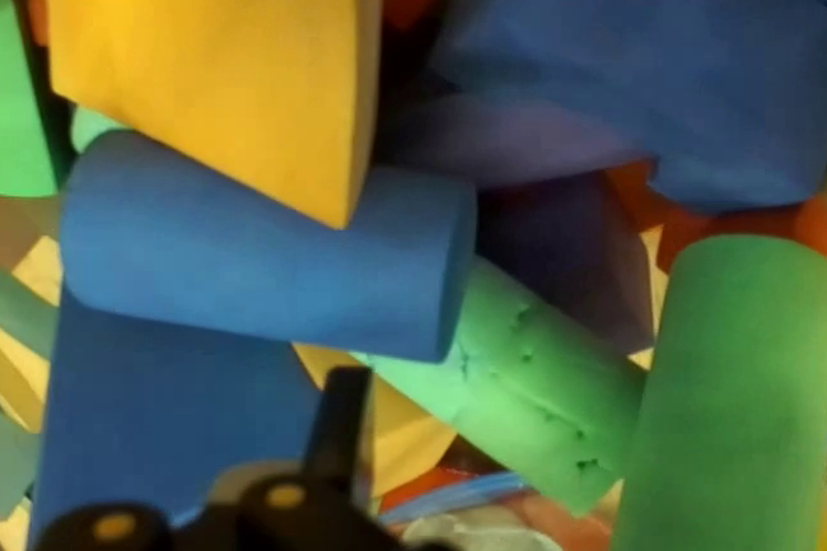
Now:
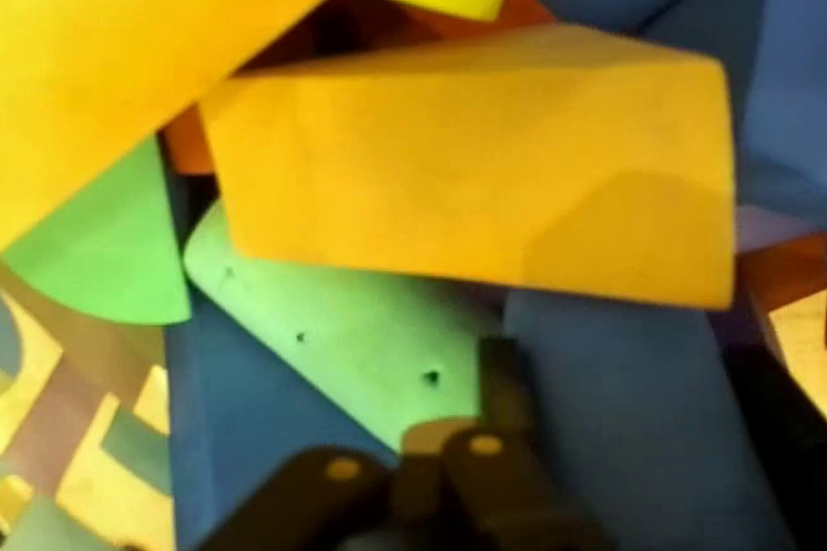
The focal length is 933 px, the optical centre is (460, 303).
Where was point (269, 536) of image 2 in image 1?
on the gripper
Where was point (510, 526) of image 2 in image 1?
on the gripper
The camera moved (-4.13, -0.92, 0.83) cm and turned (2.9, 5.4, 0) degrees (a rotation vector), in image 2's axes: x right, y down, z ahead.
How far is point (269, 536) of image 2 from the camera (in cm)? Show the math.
Match in image 1: it moves with the camera, so can't triangulate
Estimated depth ≈ 10.5 cm
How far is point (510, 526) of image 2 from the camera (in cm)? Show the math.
Match in image 1: it moves with the camera, so can't triangulate
Estimated depth ≈ 10.1 cm
